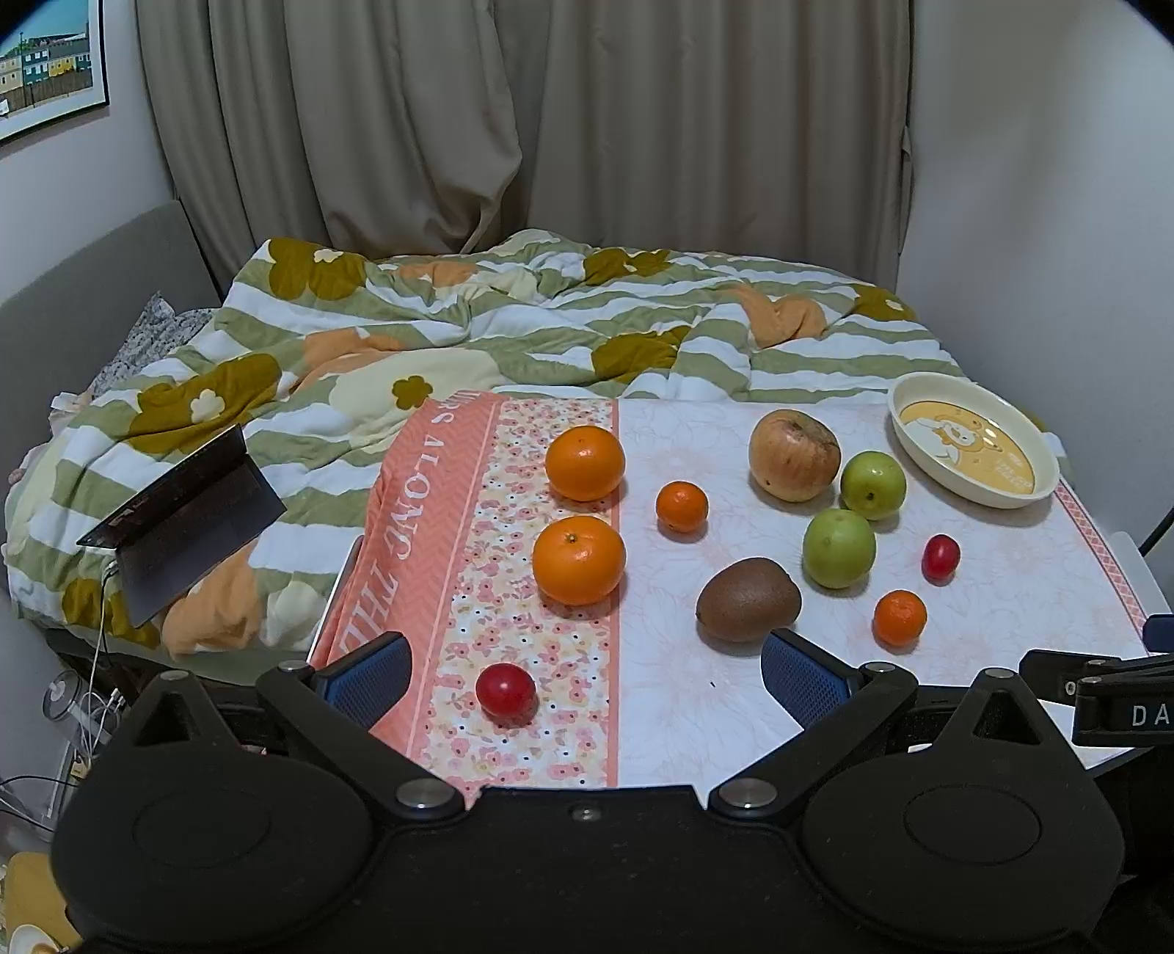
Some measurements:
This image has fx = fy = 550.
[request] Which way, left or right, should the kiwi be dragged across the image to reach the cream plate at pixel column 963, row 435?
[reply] right
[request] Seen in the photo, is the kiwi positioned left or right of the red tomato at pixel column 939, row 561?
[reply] left
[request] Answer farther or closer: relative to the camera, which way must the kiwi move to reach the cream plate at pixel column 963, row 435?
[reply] farther
